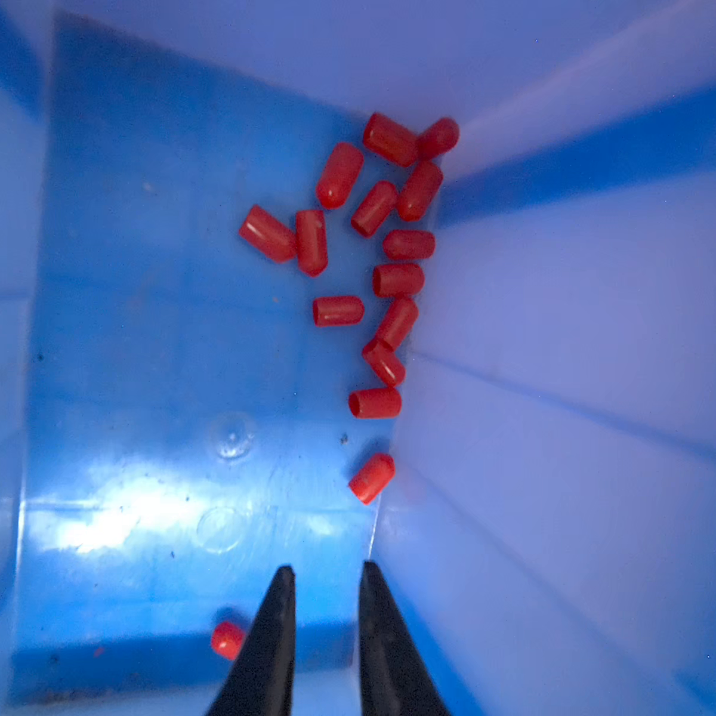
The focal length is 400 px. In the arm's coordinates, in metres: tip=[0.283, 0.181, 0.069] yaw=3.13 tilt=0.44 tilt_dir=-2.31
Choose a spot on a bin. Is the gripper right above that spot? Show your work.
Bin: pixel (74, 436)
Where the gripper would land: (334, 585)
Gap right in the image: about -0.073 m
Gap up in the image: about 0.017 m
Image right, in the arm's axes = (cos(yaw), sin(yaw)) = (cos(3.13), sin(3.13)) = (-1.000, 0.012)
Image up, in the arm's axes = (-sin(yaw), cos(yaw)) = (-0.012, -1.000)
Move = gap right * image right + gap up * image up = -0.073 * (-1.000, 0.012) + 0.017 * (-0.012, -1.000) = (0.073, -0.018) m
New position = tip + move = (0.283, 0.181) + (0.073, -0.018) = (0.356, 0.163) m
Length of the move = sqrt(0.073^2 + (-0.018)^2) = 0.075 m
Lined up (within 0.02 m)? 0.075 >= 0.02, so no
